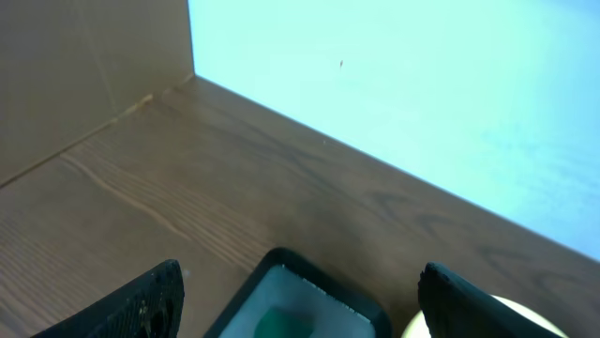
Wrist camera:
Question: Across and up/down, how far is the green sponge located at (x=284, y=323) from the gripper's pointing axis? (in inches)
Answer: 0.9 inches to the left; 10.0 inches down

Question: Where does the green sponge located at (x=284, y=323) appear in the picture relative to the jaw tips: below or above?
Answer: below

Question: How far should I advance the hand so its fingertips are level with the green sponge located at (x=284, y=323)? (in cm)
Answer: 17.6 centimeters

